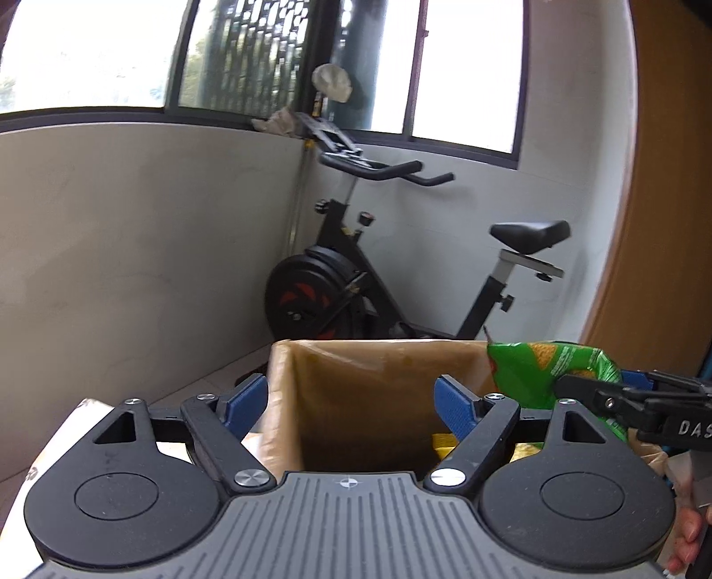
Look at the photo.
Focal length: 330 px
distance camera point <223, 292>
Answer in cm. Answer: Depth: 123.4 cm.
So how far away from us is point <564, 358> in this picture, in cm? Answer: Point <564, 358> sits about 27.5 cm away.
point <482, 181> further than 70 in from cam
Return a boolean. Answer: false
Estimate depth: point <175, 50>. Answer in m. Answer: Somewhere near 0.827 m.
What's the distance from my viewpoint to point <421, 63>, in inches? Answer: Approximately 48.5 in.
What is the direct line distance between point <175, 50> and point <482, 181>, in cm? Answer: The distance is about 125.4 cm.
